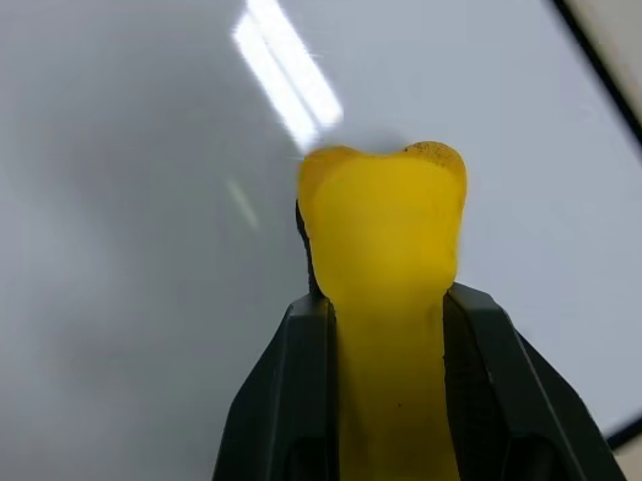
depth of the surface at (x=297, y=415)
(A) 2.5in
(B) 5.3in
A
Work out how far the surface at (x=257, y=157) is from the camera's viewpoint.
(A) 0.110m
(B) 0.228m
A
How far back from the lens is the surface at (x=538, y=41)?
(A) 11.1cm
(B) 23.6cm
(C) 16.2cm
A
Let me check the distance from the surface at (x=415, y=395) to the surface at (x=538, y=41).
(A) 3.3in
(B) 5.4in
A
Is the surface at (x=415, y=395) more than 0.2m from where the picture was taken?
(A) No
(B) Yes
A
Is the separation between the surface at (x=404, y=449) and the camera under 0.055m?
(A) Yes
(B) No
B
